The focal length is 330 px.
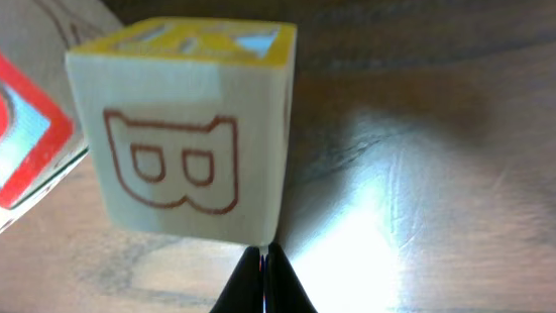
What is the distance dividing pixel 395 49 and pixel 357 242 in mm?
53

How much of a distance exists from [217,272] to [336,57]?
0.252 feet

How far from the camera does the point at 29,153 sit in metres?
0.050

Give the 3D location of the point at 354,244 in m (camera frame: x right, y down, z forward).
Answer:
(0.021, 0.025, 0.094)

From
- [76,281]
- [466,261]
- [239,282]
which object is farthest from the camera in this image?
[76,281]

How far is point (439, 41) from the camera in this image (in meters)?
0.064

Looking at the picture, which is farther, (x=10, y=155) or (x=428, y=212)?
(x=428, y=212)

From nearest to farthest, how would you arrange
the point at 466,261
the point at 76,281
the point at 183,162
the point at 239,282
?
1. the point at 183,162
2. the point at 239,282
3. the point at 466,261
4. the point at 76,281

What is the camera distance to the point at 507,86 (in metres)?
0.067

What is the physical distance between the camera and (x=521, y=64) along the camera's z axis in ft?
0.212

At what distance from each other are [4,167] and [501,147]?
3.83 inches

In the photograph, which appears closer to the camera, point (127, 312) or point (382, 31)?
point (382, 31)

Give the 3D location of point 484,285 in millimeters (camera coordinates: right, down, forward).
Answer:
(58, 36, 96)

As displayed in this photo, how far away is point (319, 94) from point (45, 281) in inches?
5.05

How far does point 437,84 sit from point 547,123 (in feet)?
0.079

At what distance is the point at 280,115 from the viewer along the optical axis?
0.045m

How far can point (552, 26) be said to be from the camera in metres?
0.061

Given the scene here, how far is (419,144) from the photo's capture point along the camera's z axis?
2.98 inches

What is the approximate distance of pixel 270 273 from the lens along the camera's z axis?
0.075m

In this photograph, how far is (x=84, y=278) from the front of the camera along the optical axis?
0.118 metres

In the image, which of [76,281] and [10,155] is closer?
[10,155]

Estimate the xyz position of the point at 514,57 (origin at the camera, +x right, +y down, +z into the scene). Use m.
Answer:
(0.045, -0.019, 0.064)
